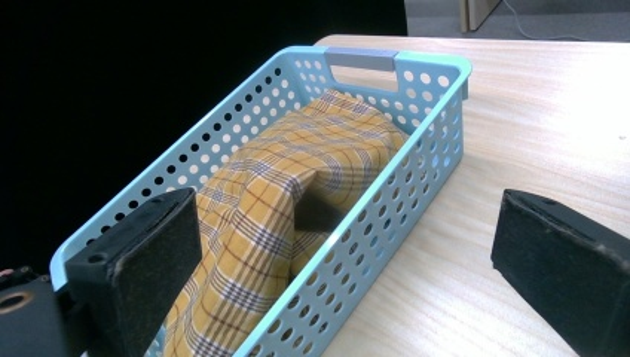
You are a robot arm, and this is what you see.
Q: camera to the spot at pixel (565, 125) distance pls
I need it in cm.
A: 25.2 centimetres.
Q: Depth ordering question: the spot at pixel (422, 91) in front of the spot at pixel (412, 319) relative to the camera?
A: Nope.
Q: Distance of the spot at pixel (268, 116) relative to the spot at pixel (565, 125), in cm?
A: 27.2 centimetres.
